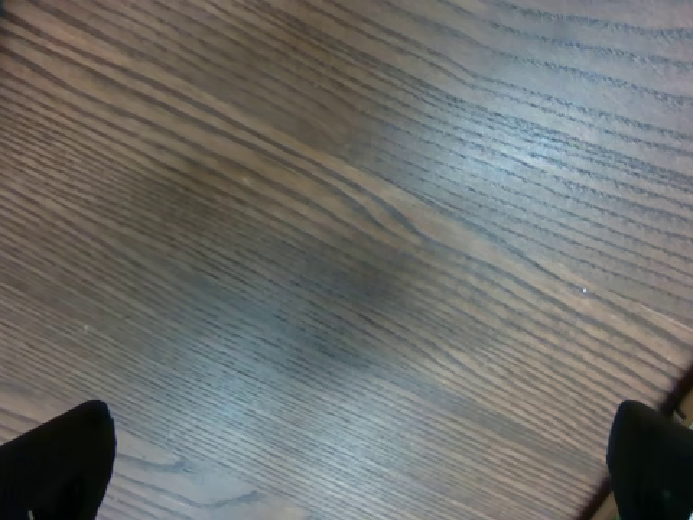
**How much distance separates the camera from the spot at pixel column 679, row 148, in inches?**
7.3in

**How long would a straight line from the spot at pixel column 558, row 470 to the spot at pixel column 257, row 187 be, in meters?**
0.192m

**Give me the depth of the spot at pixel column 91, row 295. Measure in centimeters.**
21.1cm

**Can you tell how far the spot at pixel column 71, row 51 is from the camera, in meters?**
0.187m

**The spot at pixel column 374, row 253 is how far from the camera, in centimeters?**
20.0cm

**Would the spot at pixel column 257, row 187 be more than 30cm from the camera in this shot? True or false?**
false

